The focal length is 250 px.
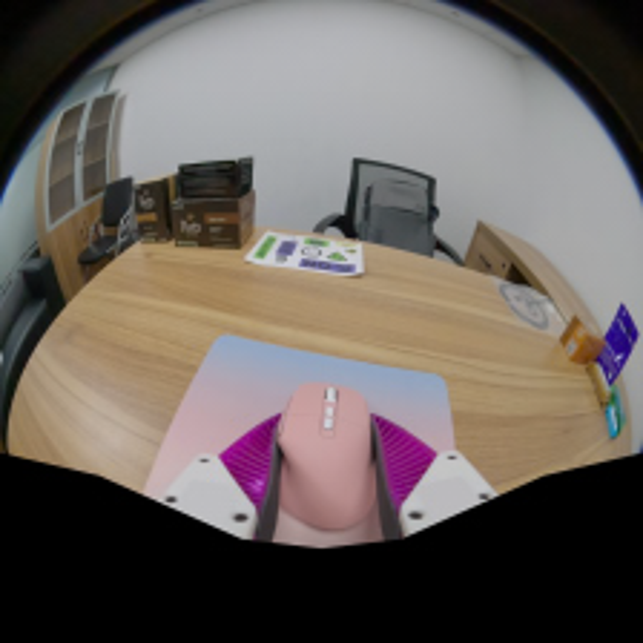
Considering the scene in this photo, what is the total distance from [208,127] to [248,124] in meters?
0.31

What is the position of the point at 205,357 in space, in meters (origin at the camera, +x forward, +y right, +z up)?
(0.249, -0.126, -0.039)

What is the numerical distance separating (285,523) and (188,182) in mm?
525

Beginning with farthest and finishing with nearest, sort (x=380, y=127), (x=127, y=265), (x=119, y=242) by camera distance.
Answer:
1. (x=119, y=242)
2. (x=380, y=127)
3. (x=127, y=265)

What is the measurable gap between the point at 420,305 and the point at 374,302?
7.6cm

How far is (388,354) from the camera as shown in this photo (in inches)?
11.19

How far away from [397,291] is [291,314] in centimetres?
18.0

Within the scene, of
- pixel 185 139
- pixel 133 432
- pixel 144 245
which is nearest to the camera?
pixel 133 432

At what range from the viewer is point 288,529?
13.3 cm

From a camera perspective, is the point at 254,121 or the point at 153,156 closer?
the point at 254,121

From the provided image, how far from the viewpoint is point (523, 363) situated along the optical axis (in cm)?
29.2

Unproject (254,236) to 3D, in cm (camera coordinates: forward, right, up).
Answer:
(49.6, -14.3, 17.7)

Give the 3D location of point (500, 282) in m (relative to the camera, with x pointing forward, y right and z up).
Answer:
(0.495, 0.439, 0.094)

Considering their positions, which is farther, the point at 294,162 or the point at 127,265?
the point at 294,162

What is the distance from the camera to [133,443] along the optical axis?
158 mm

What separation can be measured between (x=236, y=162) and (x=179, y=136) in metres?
1.62

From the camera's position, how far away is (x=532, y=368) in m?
0.28

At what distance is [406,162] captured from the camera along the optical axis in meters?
1.23

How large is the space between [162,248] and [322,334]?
0.41 meters

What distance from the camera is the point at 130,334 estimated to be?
0.842 ft

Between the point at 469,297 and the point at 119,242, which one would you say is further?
the point at 119,242

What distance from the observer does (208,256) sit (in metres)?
0.42

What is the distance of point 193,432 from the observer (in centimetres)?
18.4
